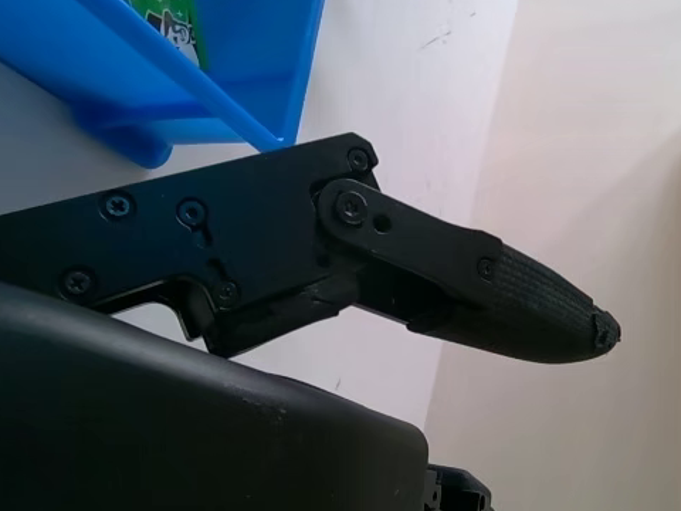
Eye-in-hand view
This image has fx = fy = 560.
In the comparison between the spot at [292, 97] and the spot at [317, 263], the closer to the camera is the spot at [317, 263].
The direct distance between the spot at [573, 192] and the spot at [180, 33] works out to 62.3 centimeters.
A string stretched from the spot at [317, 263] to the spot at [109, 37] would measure 11.2 centimeters.
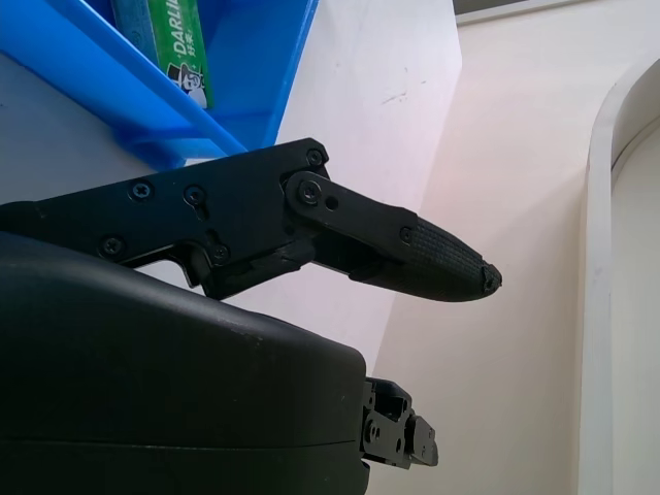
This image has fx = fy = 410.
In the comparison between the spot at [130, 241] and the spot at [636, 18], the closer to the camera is the spot at [130, 241].
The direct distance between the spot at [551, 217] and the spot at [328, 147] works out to 48.3 centimeters.
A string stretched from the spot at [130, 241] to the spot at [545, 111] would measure 89.8 centimeters.
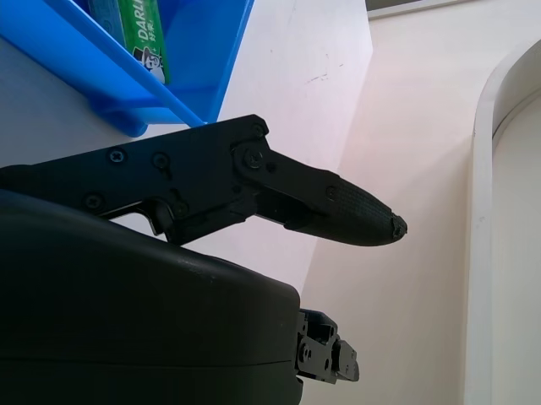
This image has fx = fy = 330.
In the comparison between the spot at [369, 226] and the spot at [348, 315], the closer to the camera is the spot at [369, 226].
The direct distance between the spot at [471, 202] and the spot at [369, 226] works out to 52.9 centimeters.
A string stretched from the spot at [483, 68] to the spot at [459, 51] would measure 8.5 centimeters.
